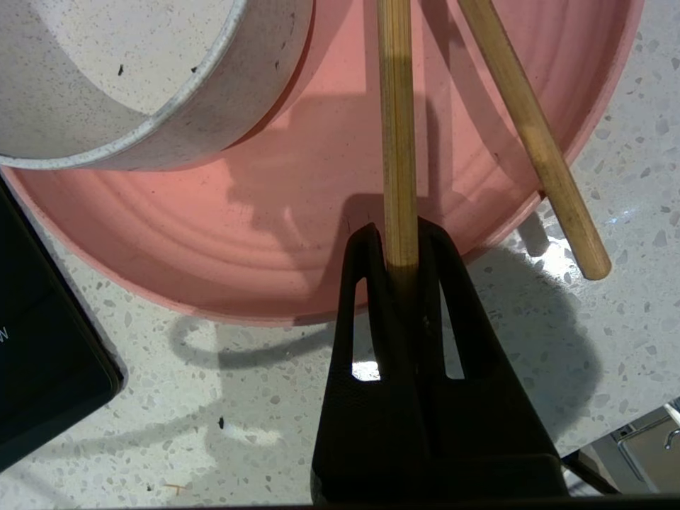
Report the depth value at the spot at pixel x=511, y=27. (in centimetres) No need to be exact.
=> 14 centimetres.
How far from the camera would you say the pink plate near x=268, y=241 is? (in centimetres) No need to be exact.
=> 17 centimetres.
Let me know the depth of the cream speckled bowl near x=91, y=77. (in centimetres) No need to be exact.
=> 17 centimetres.
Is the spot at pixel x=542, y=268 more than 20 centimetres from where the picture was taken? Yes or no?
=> No.
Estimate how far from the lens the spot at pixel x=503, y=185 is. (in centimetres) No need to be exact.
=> 14 centimetres.
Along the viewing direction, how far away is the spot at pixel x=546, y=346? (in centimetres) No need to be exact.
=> 15 centimetres.
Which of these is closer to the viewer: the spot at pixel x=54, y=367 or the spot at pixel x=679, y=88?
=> The spot at pixel x=679, y=88.
